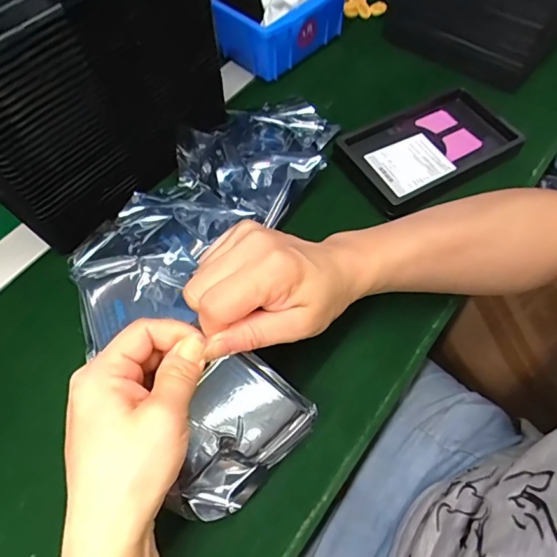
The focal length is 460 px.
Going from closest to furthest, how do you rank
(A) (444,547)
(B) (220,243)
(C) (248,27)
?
1. (B) (220,243)
2. (A) (444,547)
3. (C) (248,27)

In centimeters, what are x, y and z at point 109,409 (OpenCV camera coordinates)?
(-8.1, 6.3, 22.0)

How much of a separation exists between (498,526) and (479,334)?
1.197ft

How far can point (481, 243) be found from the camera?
0.314m

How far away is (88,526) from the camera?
0.676 feet

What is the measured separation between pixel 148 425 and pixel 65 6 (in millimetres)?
254

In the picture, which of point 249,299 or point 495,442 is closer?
point 249,299

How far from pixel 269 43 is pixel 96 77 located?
0.212 metres

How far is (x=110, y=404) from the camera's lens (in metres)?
0.221

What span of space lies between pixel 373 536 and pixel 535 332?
0.977ft

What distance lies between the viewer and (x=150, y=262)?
1.200ft

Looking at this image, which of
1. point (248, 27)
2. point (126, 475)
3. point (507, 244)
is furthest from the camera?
point (248, 27)

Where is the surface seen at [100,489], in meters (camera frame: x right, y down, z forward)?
(-0.082, 0.097, 0.210)

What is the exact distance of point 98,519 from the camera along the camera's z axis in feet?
0.677

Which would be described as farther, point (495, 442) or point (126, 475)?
point (495, 442)

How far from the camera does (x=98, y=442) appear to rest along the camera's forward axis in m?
0.215

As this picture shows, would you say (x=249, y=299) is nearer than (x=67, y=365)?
Yes

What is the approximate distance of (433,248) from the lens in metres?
0.307

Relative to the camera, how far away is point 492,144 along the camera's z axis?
0.427m

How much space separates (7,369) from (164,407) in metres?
0.190

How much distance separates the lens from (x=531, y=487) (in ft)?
0.951

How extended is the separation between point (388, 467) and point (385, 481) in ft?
0.053

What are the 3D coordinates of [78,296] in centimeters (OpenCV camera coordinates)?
(-15.9, 1.4, 36.1)
